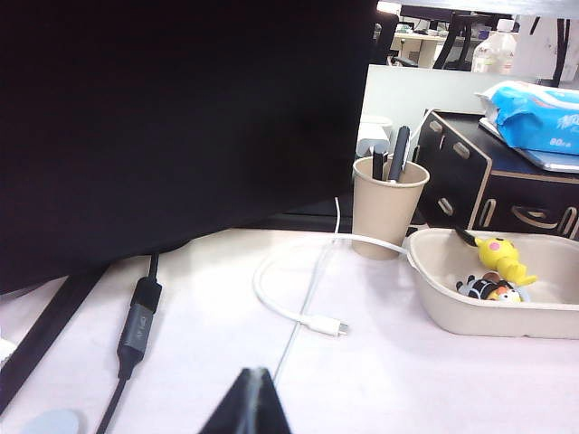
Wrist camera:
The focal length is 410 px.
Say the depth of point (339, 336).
Around 0.330 metres.

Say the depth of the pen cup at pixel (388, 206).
Around 0.399 metres.

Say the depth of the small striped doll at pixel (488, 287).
Around 0.356 metres.

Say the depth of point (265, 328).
Around 0.331 metres.

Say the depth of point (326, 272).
Around 0.407 metres.

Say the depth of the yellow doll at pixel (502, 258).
Around 0.354 metres.

